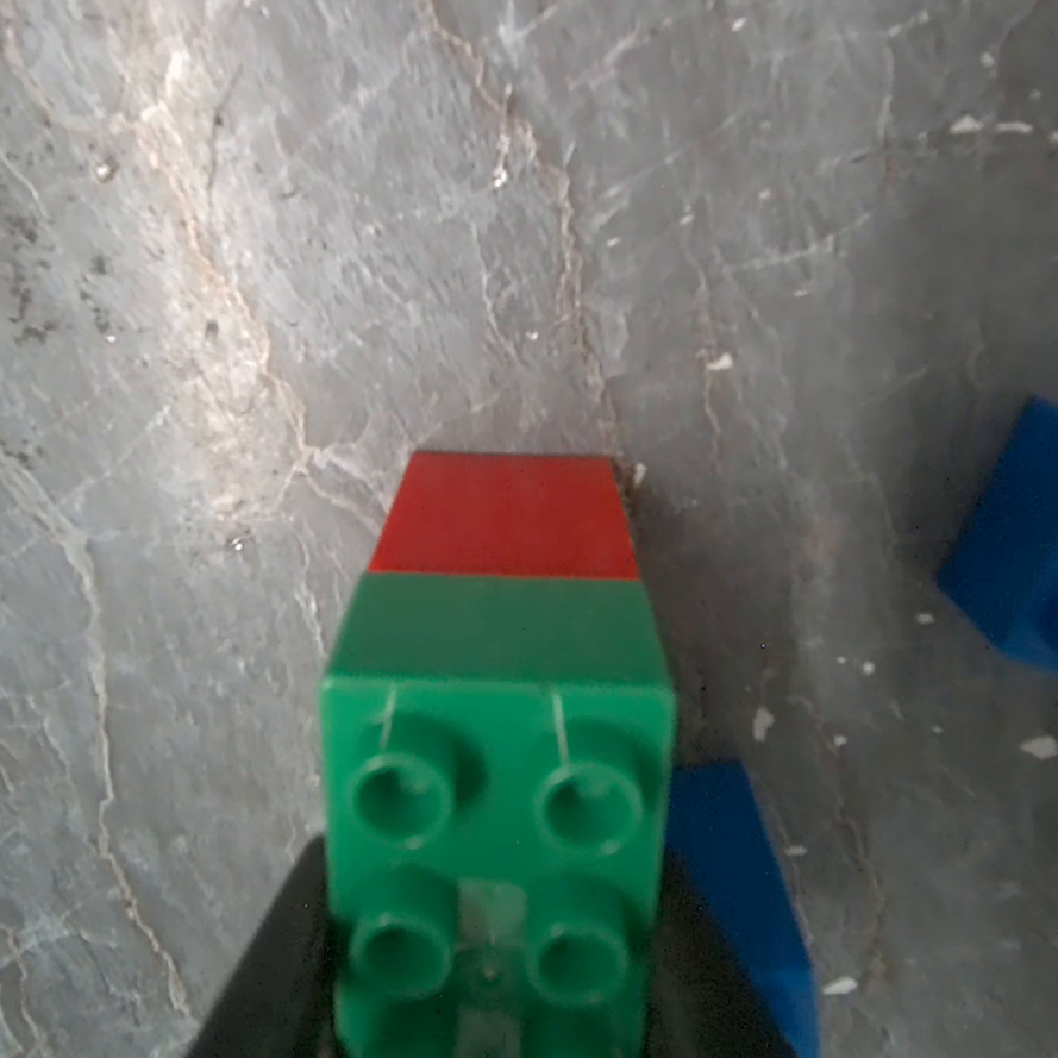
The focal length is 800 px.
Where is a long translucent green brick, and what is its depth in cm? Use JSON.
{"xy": [495, 709], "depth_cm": 6.9}
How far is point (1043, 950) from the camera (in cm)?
14.9
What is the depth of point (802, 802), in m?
0.14
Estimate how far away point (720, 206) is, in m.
0.12
